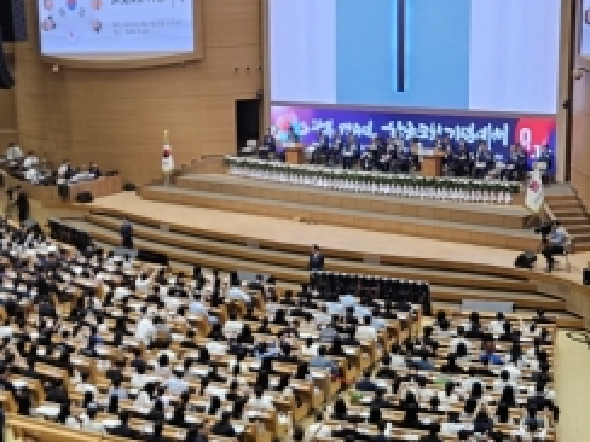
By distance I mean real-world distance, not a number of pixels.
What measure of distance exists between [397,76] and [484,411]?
1465 cm

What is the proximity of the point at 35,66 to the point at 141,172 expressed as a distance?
16.5 feet

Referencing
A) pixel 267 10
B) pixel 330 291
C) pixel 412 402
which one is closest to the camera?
pixel 412 402

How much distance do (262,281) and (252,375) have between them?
15.6 feet

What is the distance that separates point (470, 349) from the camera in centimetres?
1590

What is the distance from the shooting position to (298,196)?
80.9ft

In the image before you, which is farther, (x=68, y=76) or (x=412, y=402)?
(x=68, y=76)

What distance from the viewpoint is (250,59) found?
28.6 meters

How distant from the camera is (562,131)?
23954mm

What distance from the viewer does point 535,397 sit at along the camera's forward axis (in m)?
13.3

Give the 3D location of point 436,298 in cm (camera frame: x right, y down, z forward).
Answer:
(251, 139, 2010)

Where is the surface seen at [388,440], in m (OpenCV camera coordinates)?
(1.04, 2.49, 12.57)

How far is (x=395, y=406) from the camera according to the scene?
13694 millimetres

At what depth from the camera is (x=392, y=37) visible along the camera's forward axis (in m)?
26.3

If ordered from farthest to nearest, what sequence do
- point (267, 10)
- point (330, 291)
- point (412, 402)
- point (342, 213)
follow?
point (267, 10), point (342, 213), point (330, 291), point (412, 402)

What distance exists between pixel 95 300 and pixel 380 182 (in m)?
7.74

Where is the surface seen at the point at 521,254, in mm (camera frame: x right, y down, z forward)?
(4062, 623, 20487)

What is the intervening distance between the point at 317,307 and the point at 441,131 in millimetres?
9245

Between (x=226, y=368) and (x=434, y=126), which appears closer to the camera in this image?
(x=226, y=368)

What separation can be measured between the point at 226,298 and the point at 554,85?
31.1 feet

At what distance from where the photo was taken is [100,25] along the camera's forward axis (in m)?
28.5

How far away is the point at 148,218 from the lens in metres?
24.8

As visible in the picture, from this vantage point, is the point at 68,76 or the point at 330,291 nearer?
the point at 330,291
